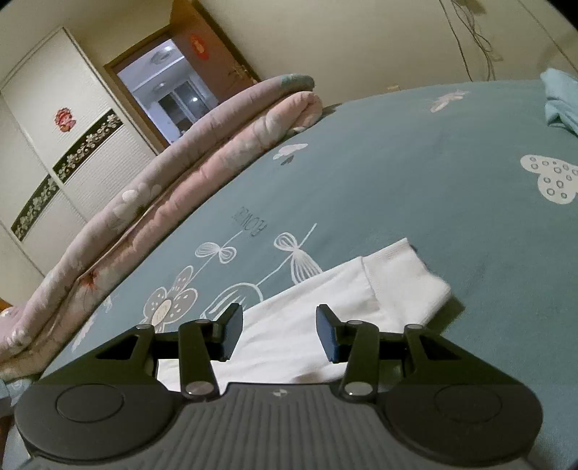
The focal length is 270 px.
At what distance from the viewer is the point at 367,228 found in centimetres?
26.0

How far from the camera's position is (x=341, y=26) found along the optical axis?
0.998 meters

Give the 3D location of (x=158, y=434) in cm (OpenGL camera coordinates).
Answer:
(-2.4, -3.7, -4.0)

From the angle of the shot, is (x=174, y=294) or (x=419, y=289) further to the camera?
(x=174, y=294)

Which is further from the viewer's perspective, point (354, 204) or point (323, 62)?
point (323, 62)

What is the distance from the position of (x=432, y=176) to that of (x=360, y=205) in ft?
0.301

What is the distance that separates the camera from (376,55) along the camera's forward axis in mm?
999

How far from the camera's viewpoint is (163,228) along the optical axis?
71.8 centimetres

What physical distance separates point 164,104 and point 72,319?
9.271 feet

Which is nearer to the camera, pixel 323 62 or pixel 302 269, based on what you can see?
pixel 302 269

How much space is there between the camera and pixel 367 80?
1.184 metres

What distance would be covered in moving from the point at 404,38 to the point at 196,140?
3.241 feet

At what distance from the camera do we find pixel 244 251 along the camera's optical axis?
0.375 meters

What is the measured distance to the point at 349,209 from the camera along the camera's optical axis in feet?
0.993

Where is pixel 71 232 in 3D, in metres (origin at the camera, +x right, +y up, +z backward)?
(-1.866, 0.148, -1.852)

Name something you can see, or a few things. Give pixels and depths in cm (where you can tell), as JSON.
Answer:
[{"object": "rolled pink quilt", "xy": [188, 177], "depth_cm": 72.4}, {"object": "pale blue garment", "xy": [561, 97]}]

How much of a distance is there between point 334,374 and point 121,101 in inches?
100.33

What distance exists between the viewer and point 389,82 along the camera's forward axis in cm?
107.5
